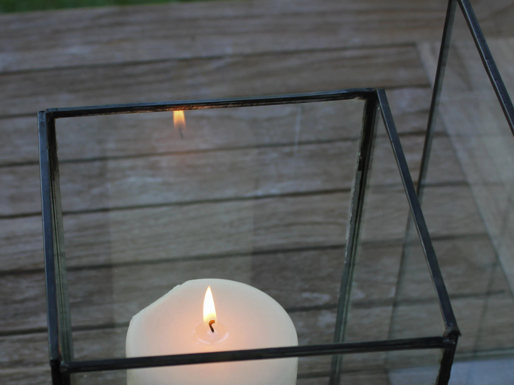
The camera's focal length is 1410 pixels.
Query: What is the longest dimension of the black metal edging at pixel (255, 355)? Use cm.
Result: About 15.2 cm.
